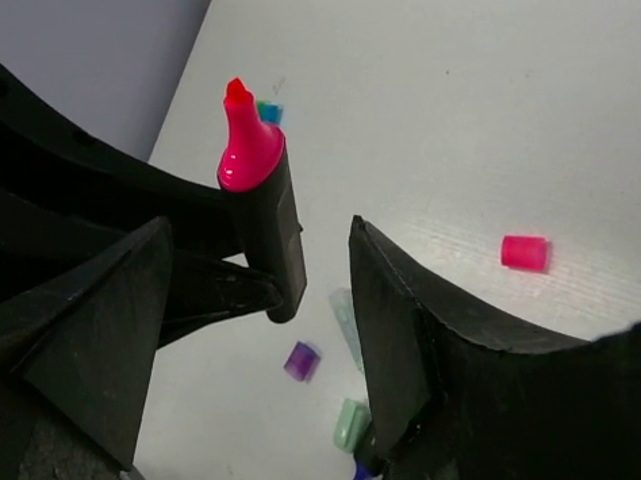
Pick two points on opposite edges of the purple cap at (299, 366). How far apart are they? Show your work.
Physical size ≈ 3.5 cm
Edges: (293, 378), (310, 347)
Apparent size = √((310 − 293)² + (378 − 347)²) = 35 px
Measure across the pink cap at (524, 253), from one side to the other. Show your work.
Physical size ≈ 2.6 cm
Edges: (524, 269), (526, 236)
Apparent size = √((526 − 524)² + (269 − 236)²) = 33 px
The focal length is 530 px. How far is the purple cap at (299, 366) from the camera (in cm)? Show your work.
Depth = focal length × physical size ÷ apparent size = 530 × 3.5 ÷ 35 = 53.0 cm
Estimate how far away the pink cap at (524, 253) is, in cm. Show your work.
Depth = focal length × physical size ÷ apparent size = 530 × 2.6 ÷ 33 = 41.8 cm
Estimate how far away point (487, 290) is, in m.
0.44
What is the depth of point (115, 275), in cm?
10.2
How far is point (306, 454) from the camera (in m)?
0.51
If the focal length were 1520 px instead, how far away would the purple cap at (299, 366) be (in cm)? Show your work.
Depth = focal length × physical size ÷ apparent size = 1520 × 3.5 ÷ 35 = 152.0 cm
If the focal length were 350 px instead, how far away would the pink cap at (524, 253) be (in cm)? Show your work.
Depth = focal length × physical size ÷ apparent size = 350 × 2.6 ÷ 33 = 27.6 cm
